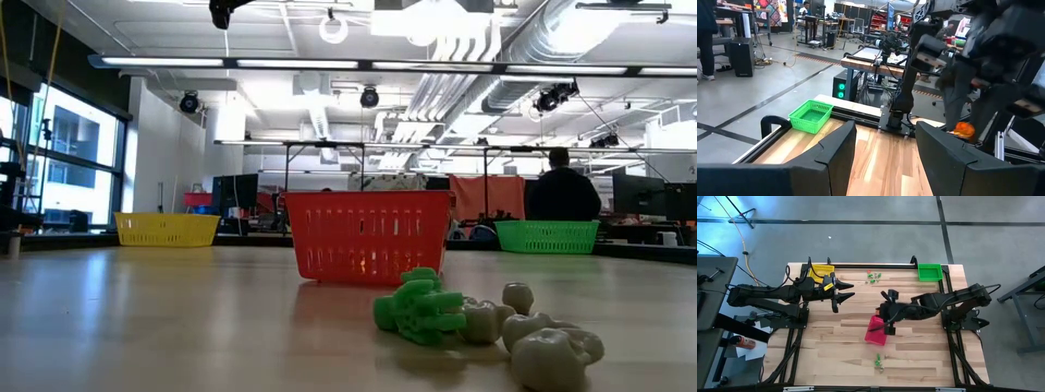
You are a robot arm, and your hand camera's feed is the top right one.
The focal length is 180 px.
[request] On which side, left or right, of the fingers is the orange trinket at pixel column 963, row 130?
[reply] Right!
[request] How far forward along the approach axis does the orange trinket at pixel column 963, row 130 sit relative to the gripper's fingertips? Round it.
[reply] I'd say 3 in.
